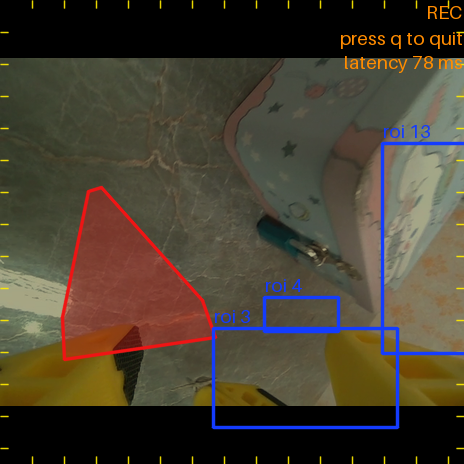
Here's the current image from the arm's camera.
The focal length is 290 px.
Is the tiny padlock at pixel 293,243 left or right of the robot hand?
Right.
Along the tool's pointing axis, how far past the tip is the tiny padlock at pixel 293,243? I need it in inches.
Approximately 3.4 in.
